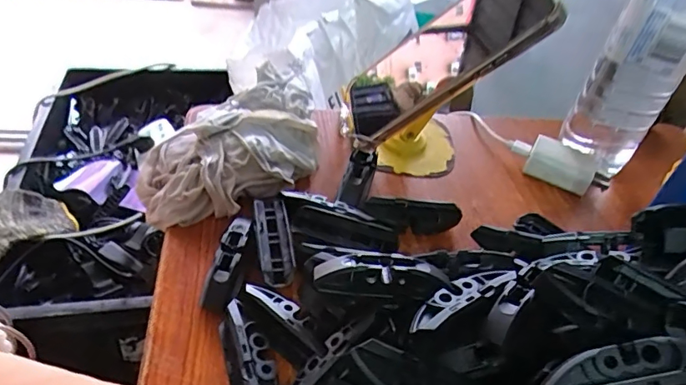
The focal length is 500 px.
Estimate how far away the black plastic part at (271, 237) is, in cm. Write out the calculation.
Edge pixels: (268, 198), (281, 288)
True size ≈ 5.9 cm
Apparent size = √((281 − 268)² + (288 − 198)²) = 91 px
Distance from the camera = focal length × true size / apparent size = 500 × 5.9 / 91 = 32.4 cm
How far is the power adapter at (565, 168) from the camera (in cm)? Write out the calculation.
Edge pixels: (528, 153), (608, 186)
True size ≈ 7.4 cm
Apparent size = √((608 − 528)² + (186 − 153)²) = 87 px
Distance from the camera = focal length × true size / apparent size = 500 × 7.4 / 87 = 42.5 cm
